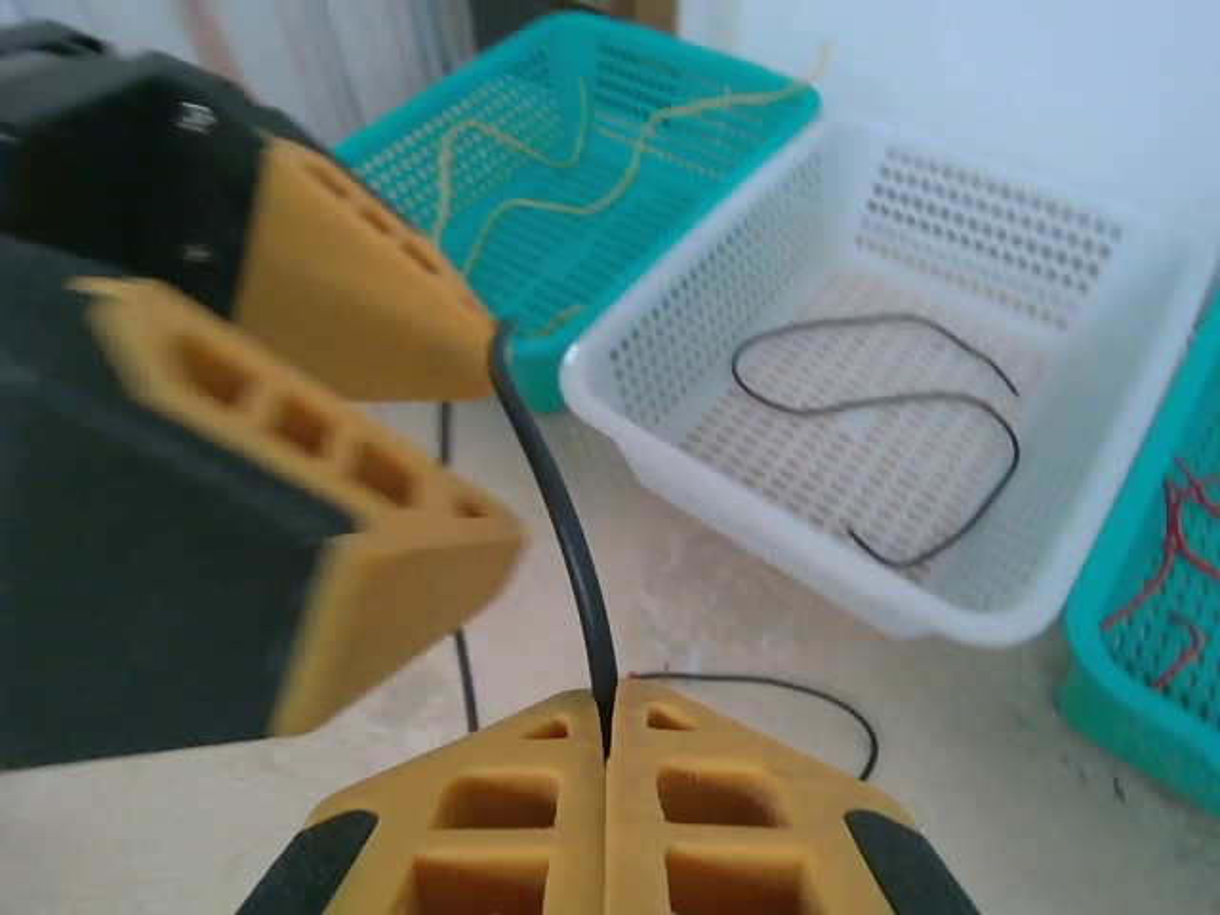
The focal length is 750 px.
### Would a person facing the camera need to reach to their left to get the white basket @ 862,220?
yes

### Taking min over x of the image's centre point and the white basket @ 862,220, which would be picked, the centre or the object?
the centre

